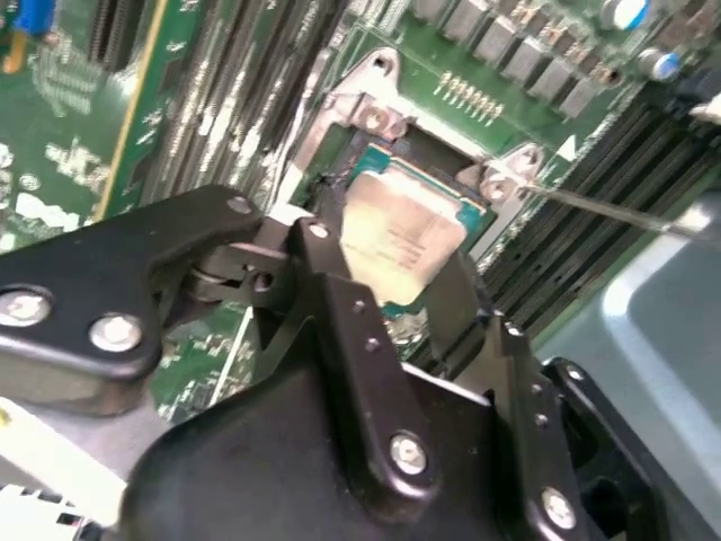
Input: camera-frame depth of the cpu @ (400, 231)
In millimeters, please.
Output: The cpu @ (400, 231) sits about 150 millimeters away.
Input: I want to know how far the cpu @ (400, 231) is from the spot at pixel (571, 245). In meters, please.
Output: Looks like 0.066 meters.
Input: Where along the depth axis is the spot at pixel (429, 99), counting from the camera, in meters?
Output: Depth: 0.135 meters.
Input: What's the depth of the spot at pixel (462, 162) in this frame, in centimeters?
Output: 14.4 centimeters from the camera.
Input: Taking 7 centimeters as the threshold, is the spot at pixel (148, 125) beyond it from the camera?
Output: Yes
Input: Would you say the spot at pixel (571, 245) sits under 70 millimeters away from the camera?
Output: No
